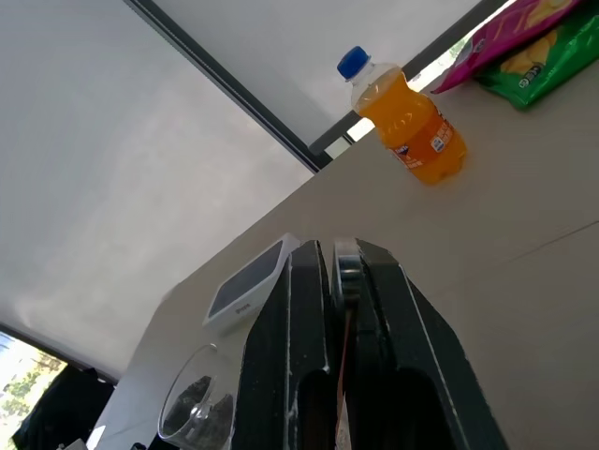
Find the distance between pixel (445, 161) and pixel (352, 268). (Unit: m) 0.347
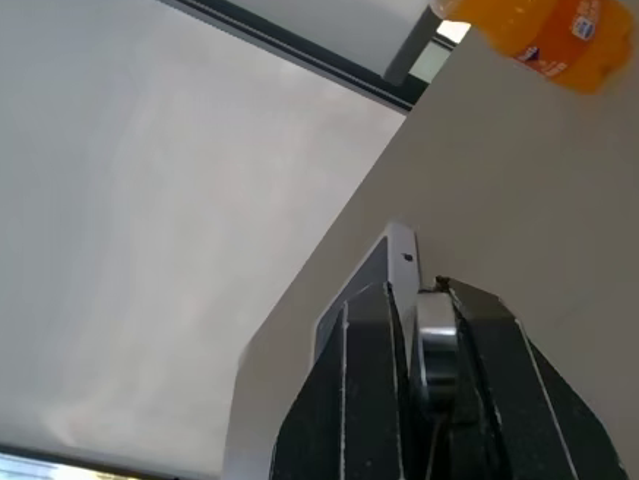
Find the distance between pixel (572, 315) and pixel (579, 101). (Unit: m) 0.163
